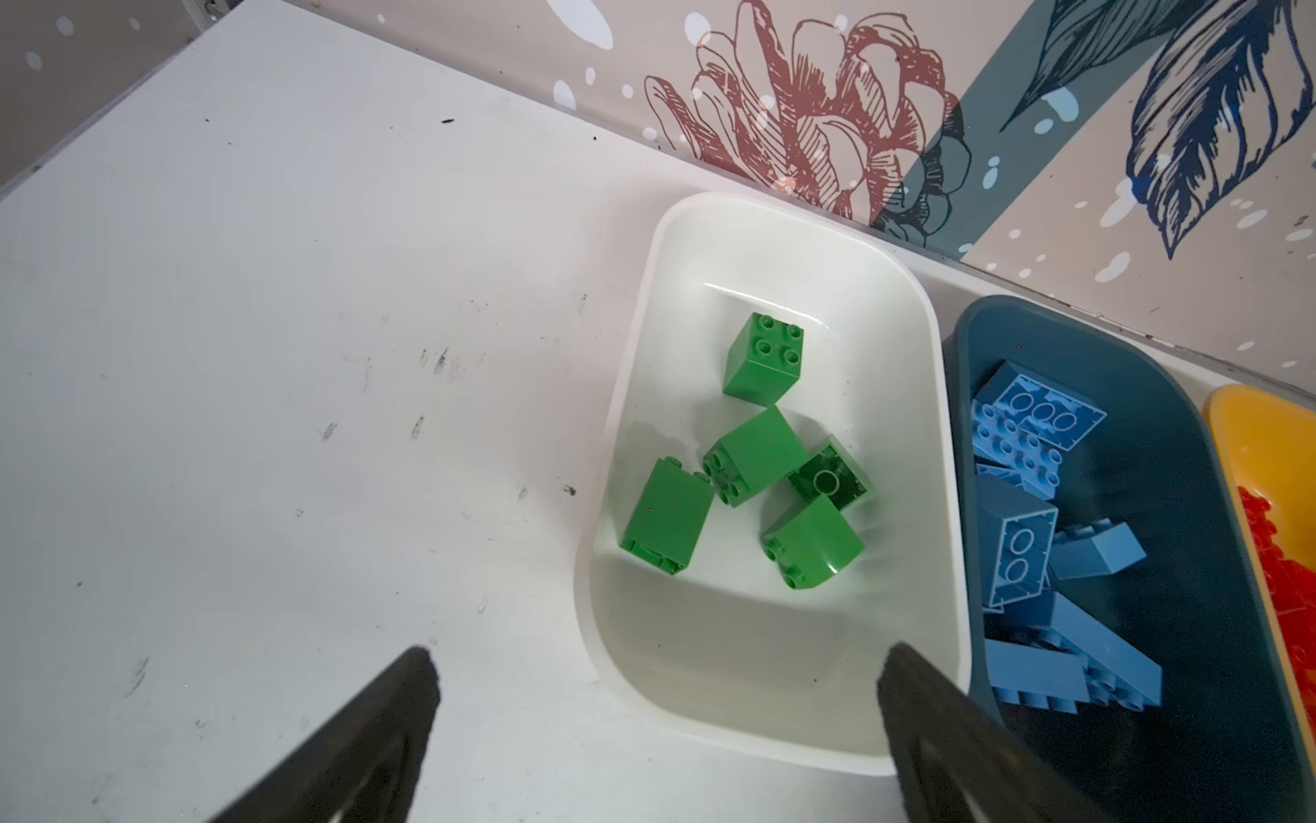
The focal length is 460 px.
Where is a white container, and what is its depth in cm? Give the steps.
Pixel: (747, 661)
Edges: (746, 751), (849, 229)
Span in pixels = sqrt((849 - 746)^2 + (751 - 229)^2) = 532 px
Real span: about 24.7 cm
Distance from the camera = focal length * real span / span in pixels = 460 * 24.7 / 532 = 21.4 cm
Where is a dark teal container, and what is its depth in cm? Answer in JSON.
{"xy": [1203, 758], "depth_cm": 22.2}
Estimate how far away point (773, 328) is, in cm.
25.4
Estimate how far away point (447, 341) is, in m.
0.261
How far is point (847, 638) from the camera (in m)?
0.237
